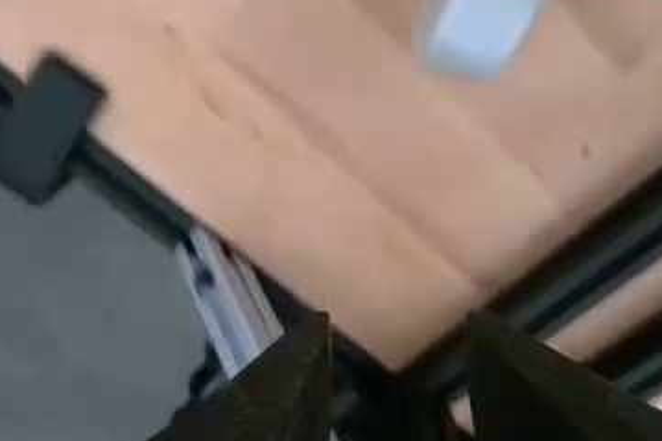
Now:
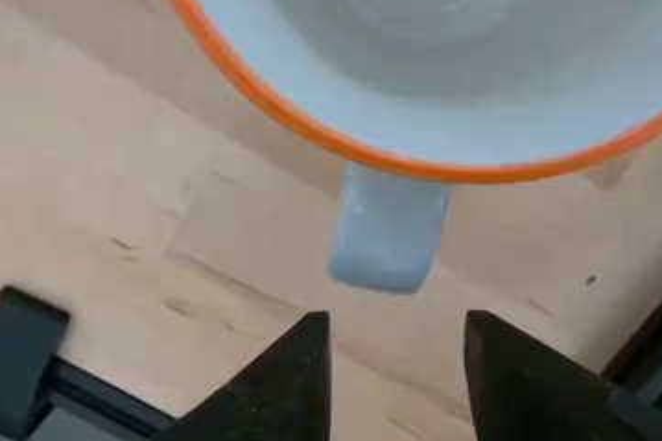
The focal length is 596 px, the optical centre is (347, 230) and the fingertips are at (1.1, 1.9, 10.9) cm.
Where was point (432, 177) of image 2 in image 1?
out of view
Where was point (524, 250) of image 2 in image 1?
[536, 111]
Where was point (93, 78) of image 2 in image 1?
out of view
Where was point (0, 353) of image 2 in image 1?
[33, 120]
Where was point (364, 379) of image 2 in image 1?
[355, 195]
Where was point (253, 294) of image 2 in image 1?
[286, 106]
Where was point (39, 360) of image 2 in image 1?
[69, 132]
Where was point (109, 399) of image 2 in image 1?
[131, 183]
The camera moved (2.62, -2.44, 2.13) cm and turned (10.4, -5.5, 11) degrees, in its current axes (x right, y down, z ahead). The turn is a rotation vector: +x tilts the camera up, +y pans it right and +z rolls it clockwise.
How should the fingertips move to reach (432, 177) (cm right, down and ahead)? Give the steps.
In image 1: out of view, so can't triangulate
Estimated depth ≈ 7.6 cm
Right of the camera = (x - centre x) * depth / focal length = (432 - 347) * 7.6 / 596 = 1.1 cm
Down from the camera = (y - centre y) * depth / focal length = (177 - 230) * 7.6 / 596 = -0.7 cm
Offset = (right, down, depth) - fingertips = (1.1, -0.7, 7.6) - (1.1, 1.9, 10.9) = (0.0, -2.6, -3.3) cm
Would closing now pinch that exact spot? no
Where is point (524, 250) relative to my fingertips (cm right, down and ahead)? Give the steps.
In image 1: (536, 111)
Lens distortion: small
Corrected for the turn = (536, 111) rotated by (-10.4, 5.5, -11) degrees = (579, 179)
Parallax in y = 179 - 250 = -71 px
Pixels from centre = 179 - 230 = -51 px
Depth = (focal length * move down - pixels from centre * move ahead) / parallax = (596 * (-2.44) - (-51) * 2.13) / (-71) = (-1454.24 - (-108.63)) / (-71) = -1345.61 / (-71) = 19.0 cm
Right of the camera = (x - centre x) * depth / focal length = (524 - 347) * 19.0 / 596 = 5.6 cm
Down from the camera = (y - centre y) * depth / focal length = (250 - 230) * 19.0 / 596 = 0.6 cm
Offset = (right, down, depth) - fingertips = (5.6, 0.6, 19.0) - (1.1, 1.9, 10.9) = (4.5, -1.3, 8.1) cm
Would closing now pinch that exact spot? no
